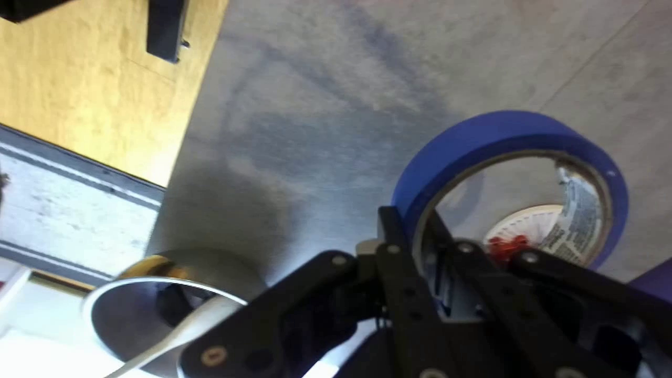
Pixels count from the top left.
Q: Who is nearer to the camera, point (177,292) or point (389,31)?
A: point (389,31)
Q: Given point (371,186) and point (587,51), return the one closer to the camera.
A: point (587,51)
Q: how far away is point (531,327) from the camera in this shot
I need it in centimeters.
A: 8.4
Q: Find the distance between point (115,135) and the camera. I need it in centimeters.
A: 135.2
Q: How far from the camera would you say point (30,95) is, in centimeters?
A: 126.6
